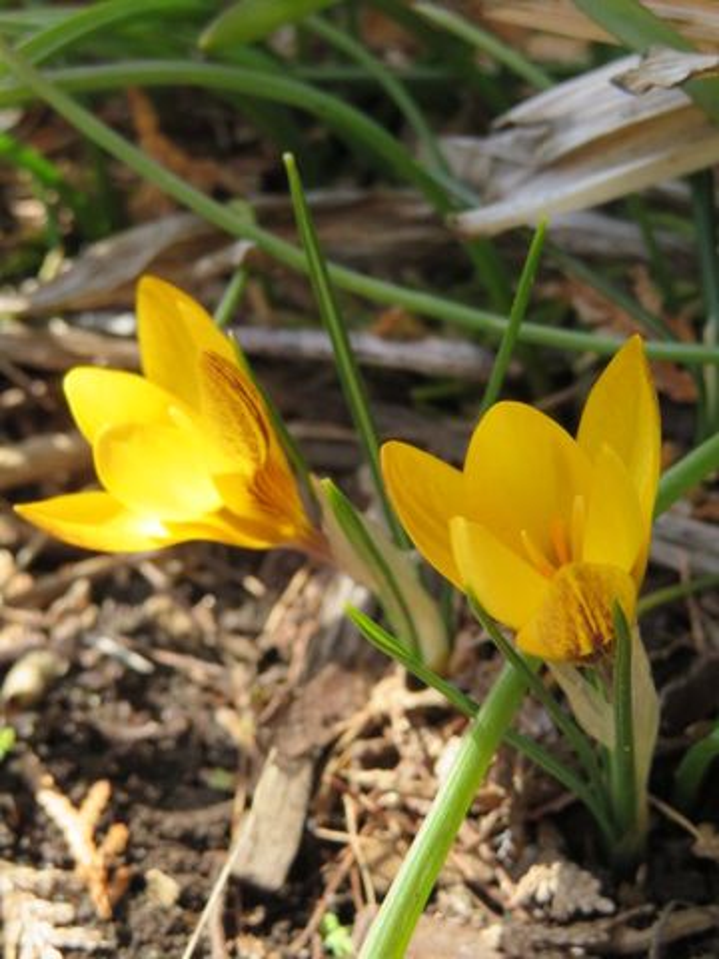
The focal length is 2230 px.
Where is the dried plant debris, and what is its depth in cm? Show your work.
Position in the image: (86, 844)
Edges: (46, 774), (116, 902)
Size in the image = √((116 − 46)² + (902 − 774)²) = 146 px
Actual size ≈ 2.4 cm
Distance from the camera = focal length × actual size / size in the image = 2230 × 2.4 / 146 = 36.7 cm
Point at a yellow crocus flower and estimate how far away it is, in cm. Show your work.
Position in the image: (546, 512)
Edges: (474, 592), (654, 388)
Size in the image = √((654 − 474)² + (592 − 388)²) = 272 px
Actual size ≈ 3.7 cm
Distance from the camera = focal length × actual size / size in the image = 2230 × 3.7 / 272 = 30.3 cm
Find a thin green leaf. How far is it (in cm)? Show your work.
Position in the image: (340, 346)
Edges: (288, 154), (400, 542)
Size in the image = √((400 − 288)² + (542 − 154)²) = 404 px
Actual size ≈ 6.2 cm
Distance from the camera = focal length × actual size / size in the image = 2230 × 6.2 / 404 = 34.2 cm
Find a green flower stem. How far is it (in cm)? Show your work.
Position in the image: (624, 752)
Edges: (618, 604), (628, 866)
Size in the image = √((628 − 618)² + (866 − 604)²) = 262 px
Actual size ≈ 3.9 cm
Distance from the camera = focal length × actual size / size in the image = 2230 × 3.9 / 262 = 33.2 cm
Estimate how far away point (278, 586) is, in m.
0.42
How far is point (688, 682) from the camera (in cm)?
36.1
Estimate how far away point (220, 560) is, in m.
0.43
